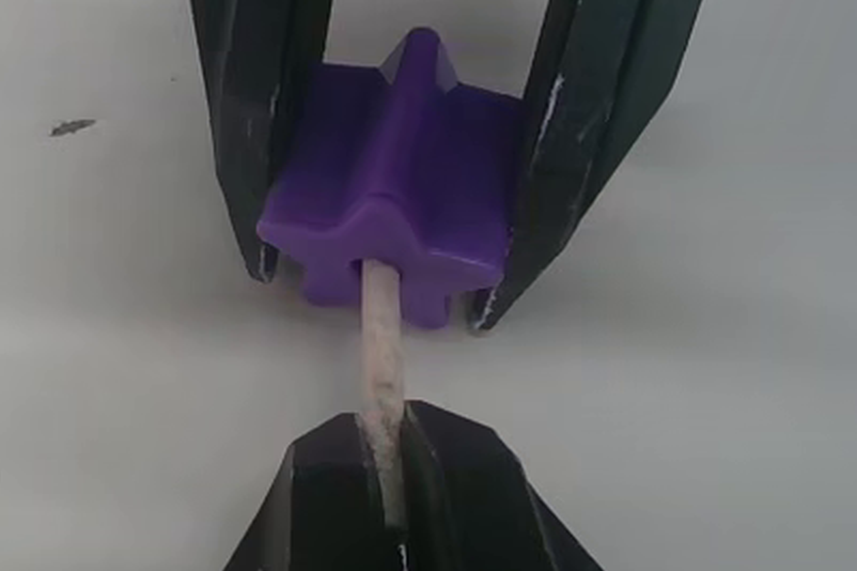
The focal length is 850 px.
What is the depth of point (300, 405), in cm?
12.1
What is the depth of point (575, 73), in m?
0.098
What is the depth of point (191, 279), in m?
0.131
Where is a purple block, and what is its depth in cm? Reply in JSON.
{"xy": [404, 176], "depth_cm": 10.5}
